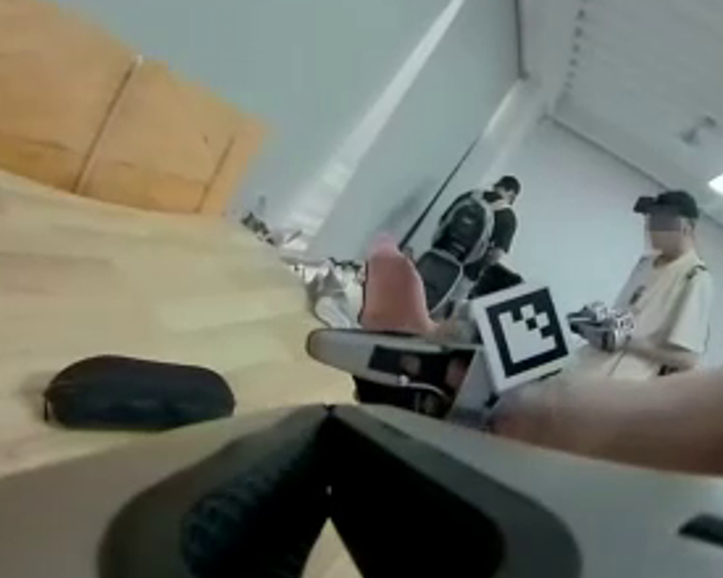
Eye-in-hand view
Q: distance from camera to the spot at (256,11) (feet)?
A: About 3 feet
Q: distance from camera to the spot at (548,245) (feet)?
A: About 11 feet
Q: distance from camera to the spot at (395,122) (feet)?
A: About 6 feet
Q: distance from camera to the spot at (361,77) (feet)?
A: About 5 feet
